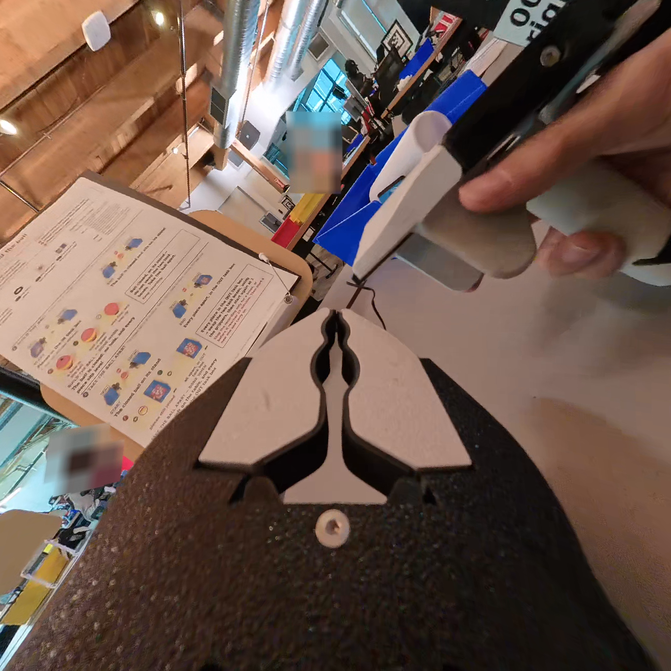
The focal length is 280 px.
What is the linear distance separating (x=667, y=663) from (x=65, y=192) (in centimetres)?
75.8

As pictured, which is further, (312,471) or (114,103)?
(114,103)

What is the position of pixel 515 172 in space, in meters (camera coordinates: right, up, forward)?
(0.063, 0.057, 0.099)

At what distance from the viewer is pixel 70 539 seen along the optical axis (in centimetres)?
152.4

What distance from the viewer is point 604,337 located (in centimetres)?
15.4

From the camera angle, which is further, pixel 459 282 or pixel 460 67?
pixel 460 67

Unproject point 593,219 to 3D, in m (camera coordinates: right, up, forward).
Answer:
(0.111, 0.050, 0.121)

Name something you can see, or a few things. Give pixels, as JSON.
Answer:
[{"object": "thin black bent wire", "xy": [373, 305]}]

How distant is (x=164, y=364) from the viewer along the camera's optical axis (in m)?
0.364

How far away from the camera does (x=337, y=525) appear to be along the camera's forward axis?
5.1cm

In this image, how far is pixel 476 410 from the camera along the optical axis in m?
0.076

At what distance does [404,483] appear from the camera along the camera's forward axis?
0.193 ft

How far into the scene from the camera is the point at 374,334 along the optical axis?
106mm

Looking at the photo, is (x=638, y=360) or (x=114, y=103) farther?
(x=114, y=103)

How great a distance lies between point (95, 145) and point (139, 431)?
475.9cm

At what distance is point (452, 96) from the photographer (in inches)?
15.02

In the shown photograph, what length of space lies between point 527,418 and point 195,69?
22.382 feet

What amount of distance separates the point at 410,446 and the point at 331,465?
0.232 metres
